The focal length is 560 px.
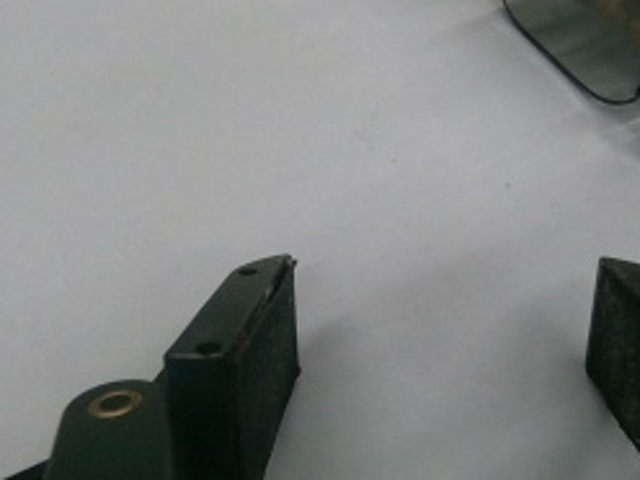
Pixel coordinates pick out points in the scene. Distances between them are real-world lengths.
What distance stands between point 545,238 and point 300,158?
0.196 feet

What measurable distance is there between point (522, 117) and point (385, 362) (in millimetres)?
73

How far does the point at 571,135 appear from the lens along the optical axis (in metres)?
0.132

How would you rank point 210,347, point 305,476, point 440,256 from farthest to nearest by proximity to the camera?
point 440,256
point 305,476
point 210,347

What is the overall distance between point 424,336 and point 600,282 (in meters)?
0.035

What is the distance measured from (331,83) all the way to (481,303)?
0.239 ft

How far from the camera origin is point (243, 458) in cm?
6.9

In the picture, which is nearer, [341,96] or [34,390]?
[34,390]

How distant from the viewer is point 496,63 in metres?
0.148

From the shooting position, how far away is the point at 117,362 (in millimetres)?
112

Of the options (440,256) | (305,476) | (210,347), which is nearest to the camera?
(210,347)

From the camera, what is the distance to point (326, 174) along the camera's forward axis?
13.3 centimetres

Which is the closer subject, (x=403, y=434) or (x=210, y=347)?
(x=210, y=347)

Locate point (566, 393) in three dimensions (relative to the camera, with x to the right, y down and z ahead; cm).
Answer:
(4.6, 2.8, 9.8)

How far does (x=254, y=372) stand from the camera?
73 mm

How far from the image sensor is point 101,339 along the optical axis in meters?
0.116

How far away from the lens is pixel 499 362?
0.337 feet

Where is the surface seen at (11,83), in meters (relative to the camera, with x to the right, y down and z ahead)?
(-0.081, -0.041, 0.162)

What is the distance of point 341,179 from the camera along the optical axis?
0.132 m

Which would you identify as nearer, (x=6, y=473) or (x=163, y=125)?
(x=6, y=473)

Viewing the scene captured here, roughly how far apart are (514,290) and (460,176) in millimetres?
31

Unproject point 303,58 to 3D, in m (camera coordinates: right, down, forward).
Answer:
(-0.004, -0.049, 0.156)

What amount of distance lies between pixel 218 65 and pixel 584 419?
0.126 meters
